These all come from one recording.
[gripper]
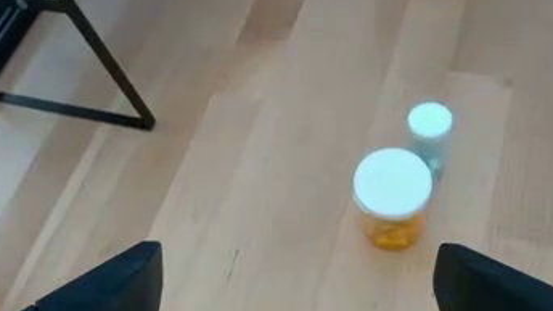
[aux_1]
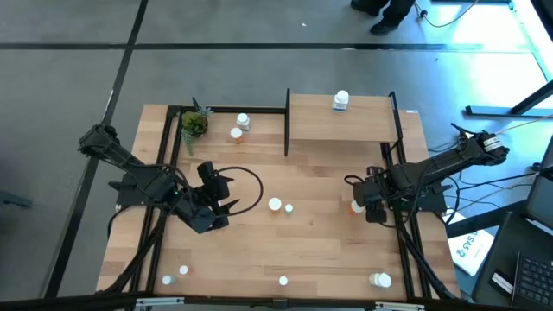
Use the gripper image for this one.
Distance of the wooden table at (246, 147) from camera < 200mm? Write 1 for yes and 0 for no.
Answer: 0
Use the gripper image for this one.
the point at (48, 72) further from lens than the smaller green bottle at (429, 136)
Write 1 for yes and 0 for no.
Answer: 1
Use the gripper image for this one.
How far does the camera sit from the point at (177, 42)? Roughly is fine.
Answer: 499mm
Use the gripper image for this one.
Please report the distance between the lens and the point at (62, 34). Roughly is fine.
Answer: 537mm
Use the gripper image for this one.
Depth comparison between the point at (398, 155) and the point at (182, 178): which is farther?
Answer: the point at (182, 178)
